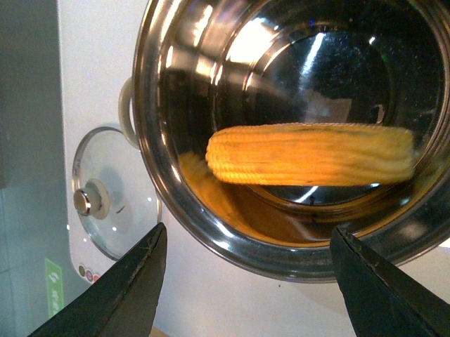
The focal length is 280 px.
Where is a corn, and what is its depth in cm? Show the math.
Location: (291, 154)
Endpoints: (207, 153), (412, 155)
Apparent size = sqrt((412 - 207)^2 + (155 - 153)^2) = 205 px
True size ≈ 15.9 cm
Depth = focal length * true size / apparent size = 280 * 15.9 / 205 = 21.7 cm
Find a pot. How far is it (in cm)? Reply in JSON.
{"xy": [221, 63], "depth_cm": 27.1}
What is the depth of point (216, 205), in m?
0.230
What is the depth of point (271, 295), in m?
0.346
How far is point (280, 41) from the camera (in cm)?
25.5
